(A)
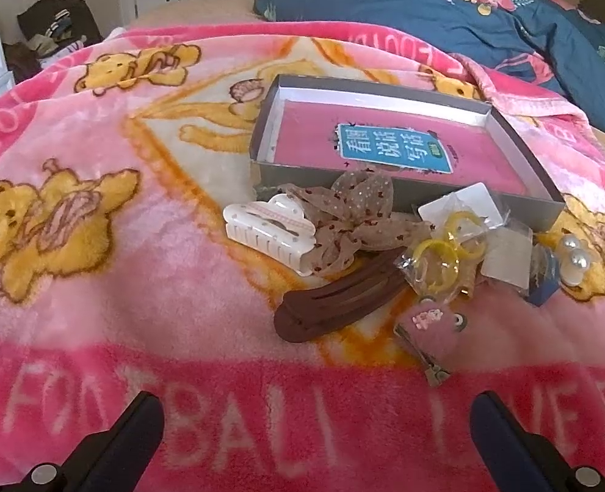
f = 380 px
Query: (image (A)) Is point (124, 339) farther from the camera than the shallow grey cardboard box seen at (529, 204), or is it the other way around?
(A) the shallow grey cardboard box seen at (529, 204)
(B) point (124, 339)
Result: (A)
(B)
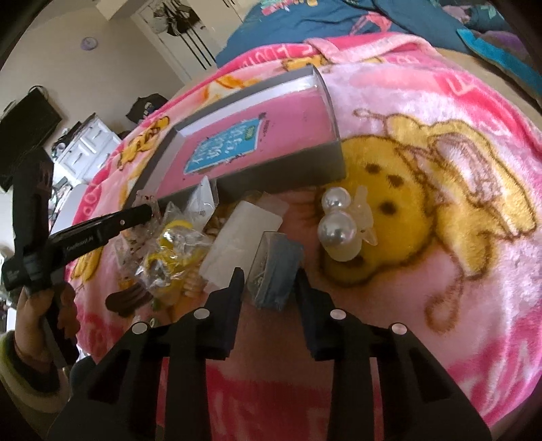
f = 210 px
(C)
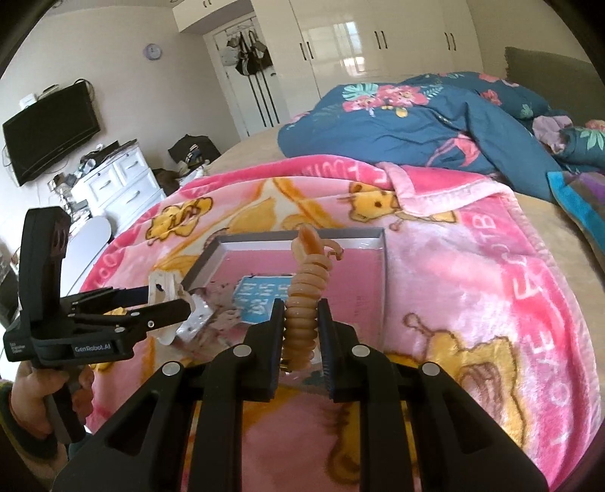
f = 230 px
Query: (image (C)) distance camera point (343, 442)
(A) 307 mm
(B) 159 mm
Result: (B)
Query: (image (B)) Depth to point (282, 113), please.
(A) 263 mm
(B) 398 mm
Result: (A)
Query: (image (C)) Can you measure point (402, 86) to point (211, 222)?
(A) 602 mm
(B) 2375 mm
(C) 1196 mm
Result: (A)
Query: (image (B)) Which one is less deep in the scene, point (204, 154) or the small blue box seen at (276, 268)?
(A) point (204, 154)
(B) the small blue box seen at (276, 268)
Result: (B)
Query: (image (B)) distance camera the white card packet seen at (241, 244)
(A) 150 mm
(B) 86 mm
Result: (A)
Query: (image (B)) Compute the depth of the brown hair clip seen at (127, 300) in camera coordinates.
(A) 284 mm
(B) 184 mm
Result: (B)
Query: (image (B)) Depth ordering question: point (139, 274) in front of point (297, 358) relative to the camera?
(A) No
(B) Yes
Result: (A)
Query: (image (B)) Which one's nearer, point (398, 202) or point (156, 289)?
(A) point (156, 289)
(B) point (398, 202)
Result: (B)
